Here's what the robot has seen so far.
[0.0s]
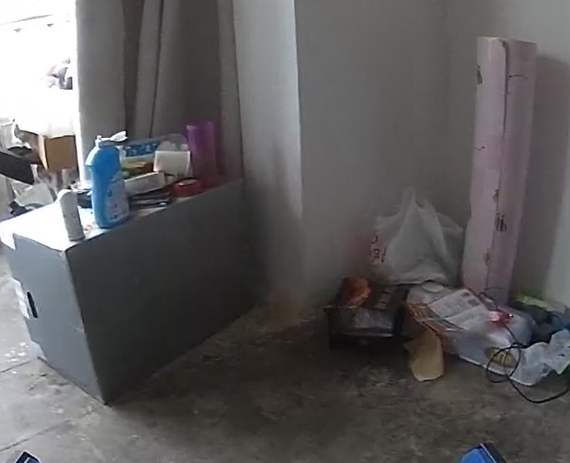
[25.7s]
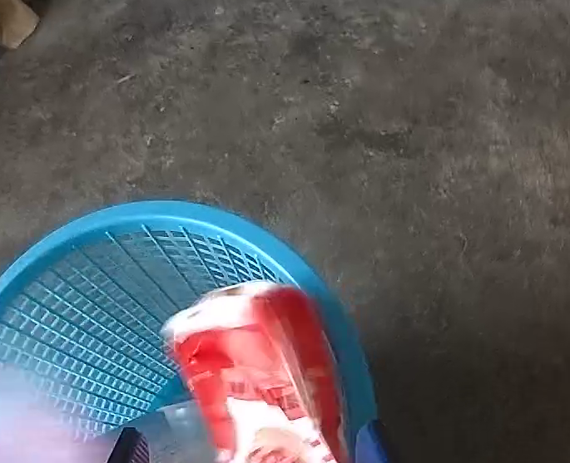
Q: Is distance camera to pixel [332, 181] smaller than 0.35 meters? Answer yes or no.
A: No
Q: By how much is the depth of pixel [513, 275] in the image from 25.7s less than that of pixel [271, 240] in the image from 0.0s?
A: 1.08 meters
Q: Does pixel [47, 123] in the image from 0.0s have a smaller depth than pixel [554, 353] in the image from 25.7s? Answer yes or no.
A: No
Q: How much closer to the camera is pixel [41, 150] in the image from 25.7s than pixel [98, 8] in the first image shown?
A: 0.63 meters
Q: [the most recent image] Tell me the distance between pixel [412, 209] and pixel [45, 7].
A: 0.78 meters
